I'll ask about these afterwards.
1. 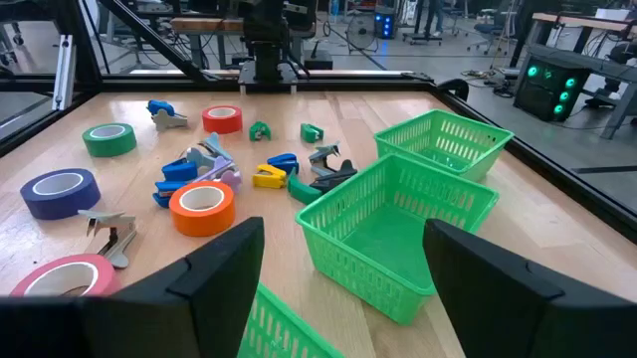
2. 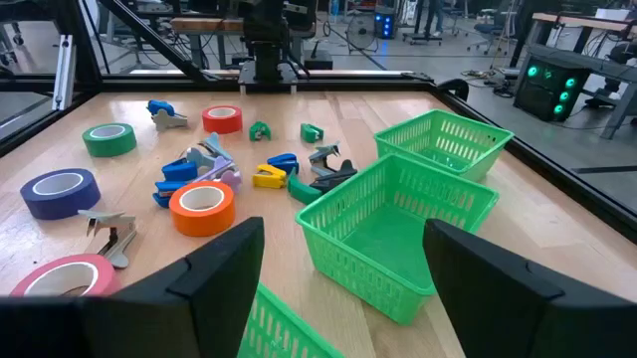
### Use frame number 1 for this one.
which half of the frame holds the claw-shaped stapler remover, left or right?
left

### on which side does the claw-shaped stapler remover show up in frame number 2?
left

